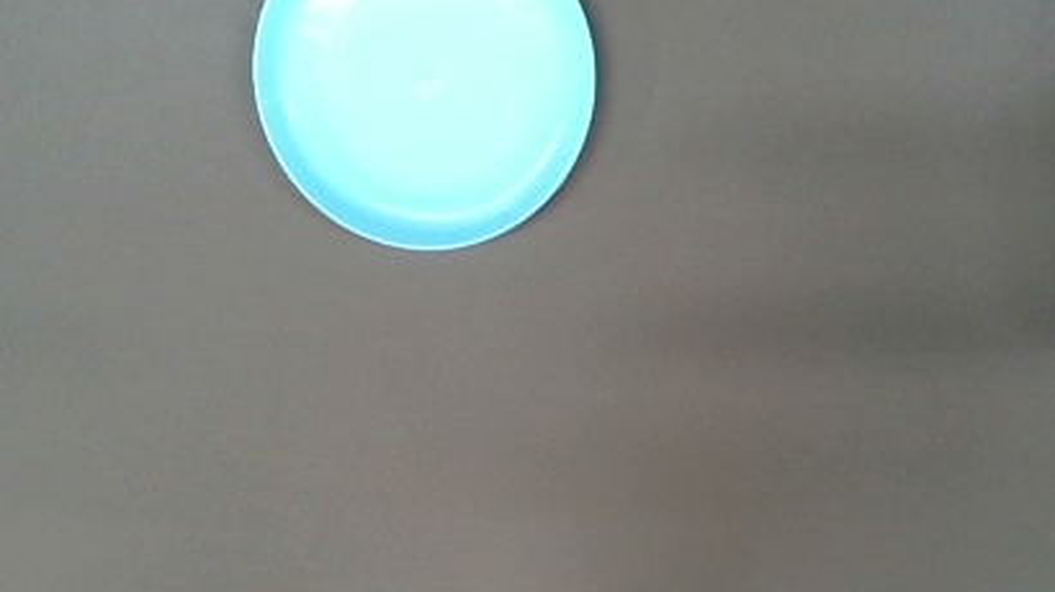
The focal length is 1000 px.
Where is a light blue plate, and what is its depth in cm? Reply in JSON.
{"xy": [423, 42], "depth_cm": 54.0}
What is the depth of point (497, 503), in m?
0.627
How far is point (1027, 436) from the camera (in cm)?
59.1
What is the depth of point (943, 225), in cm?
55.7
